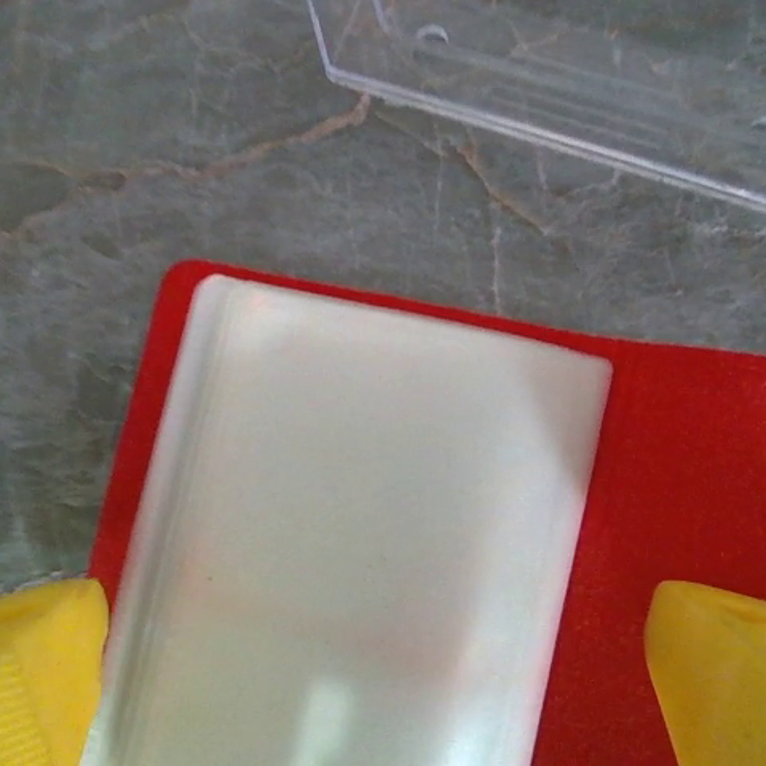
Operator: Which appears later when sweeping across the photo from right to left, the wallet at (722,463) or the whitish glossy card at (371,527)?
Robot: the whitish glossy card
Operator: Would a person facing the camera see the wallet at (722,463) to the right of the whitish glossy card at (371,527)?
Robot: no
